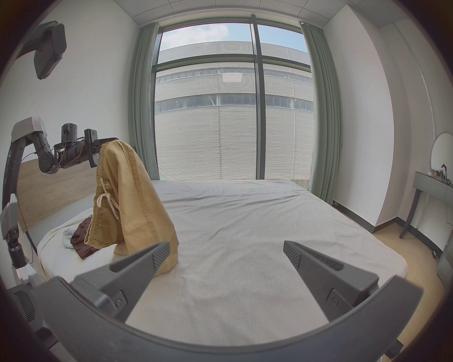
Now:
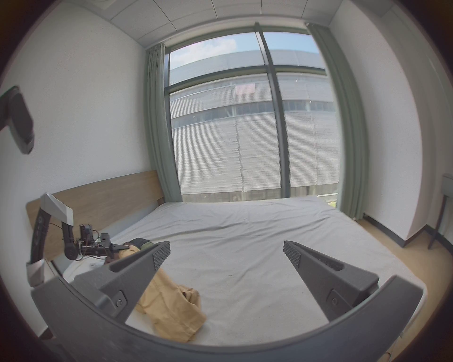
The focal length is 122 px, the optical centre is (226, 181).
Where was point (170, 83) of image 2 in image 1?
[159, 62]
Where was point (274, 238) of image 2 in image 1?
[247, 206]
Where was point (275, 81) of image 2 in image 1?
[261, 74]
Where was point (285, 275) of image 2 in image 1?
[255, 234]
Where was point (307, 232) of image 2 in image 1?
[277, 204]
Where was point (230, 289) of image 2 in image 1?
[202, 245]
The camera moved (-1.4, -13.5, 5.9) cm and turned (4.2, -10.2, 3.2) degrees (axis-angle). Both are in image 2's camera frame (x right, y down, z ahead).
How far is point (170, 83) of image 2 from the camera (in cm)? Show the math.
Match in image 1: (159, 62)
Lens distortion: too large to triangulate
Depth ≈ 144.6 cm
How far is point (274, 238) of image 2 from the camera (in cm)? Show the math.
Match in image 1: (247, 206)
Lens distortion: too large to triangulate
Depth ≈ 68.1 cm
